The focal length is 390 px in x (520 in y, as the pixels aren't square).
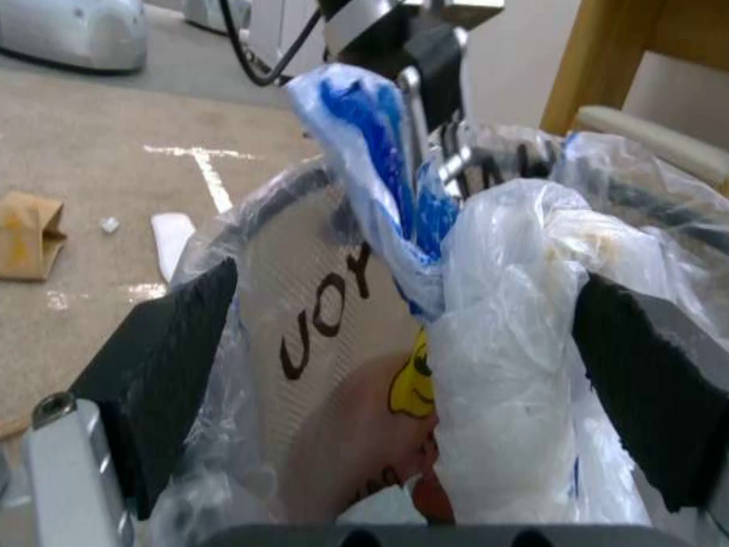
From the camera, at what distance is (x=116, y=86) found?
4.888 ft

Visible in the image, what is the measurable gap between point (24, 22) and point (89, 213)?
0.970 meters

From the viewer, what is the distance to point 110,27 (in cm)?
149.5

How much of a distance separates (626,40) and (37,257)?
1.504 metres

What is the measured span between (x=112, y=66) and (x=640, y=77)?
77.50 inches

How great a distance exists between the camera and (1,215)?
0.636 m

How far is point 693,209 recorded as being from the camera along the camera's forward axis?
17.3 centimetres

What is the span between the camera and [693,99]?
1173mm

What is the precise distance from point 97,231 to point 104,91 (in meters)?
0.848

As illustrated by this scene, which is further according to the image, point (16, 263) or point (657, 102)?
point (657, 102)

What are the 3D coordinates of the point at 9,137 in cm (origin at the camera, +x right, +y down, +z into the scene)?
(-92.9, -26.6, 100.8)

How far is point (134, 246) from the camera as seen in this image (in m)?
0.805

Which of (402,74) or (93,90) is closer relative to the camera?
(402,74)

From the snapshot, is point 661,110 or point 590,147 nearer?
point 590,147

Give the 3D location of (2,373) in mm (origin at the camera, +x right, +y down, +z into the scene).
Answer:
(-517, 108, 551)

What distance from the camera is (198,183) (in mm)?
1077

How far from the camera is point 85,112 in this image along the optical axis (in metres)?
1.234

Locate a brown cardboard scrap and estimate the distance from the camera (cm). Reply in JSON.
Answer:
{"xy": [18, 234], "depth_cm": 64.8}
